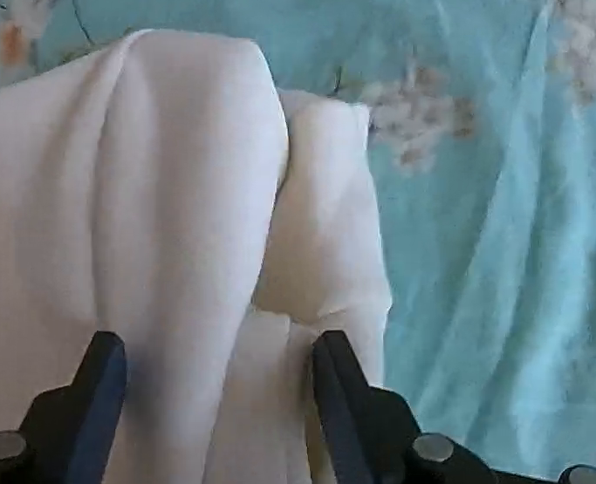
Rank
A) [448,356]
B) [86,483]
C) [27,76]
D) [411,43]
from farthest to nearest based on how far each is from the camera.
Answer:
[27,76], [411,43], [448,356], [86,483]

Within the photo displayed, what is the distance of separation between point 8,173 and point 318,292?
115 millimetres

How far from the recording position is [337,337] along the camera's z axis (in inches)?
4.53

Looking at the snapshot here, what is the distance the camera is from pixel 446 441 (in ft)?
0.28

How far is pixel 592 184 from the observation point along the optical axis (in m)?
0.14

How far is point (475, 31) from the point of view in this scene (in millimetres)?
176

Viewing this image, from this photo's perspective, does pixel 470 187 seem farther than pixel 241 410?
Yes

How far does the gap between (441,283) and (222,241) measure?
2.40 inches

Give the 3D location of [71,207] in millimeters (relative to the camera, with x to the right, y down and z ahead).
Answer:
(-66, -10, 146)

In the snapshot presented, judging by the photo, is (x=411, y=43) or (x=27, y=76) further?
(x=27, y=76)

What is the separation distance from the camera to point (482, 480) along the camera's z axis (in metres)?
0.08

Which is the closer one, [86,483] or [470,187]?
[86,483]

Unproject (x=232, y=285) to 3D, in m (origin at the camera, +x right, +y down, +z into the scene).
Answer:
(-0.015, 0.010, 0.124)

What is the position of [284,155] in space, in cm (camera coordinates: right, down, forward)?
(-0.3, -2.3, 14.3)

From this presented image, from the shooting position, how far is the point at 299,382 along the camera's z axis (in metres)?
0.12

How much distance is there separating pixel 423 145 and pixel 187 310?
0.300 feet

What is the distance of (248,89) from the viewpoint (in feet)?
0.46

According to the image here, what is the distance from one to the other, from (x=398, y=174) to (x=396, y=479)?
0.10m

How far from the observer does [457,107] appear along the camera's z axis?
0.544 feet

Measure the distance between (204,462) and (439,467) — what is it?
0.06 meters

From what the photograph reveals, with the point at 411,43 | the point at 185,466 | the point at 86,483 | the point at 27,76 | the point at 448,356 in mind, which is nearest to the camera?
the point at 86,483

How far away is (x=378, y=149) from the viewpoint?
0.17 meters

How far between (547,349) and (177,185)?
10.6 centimetres
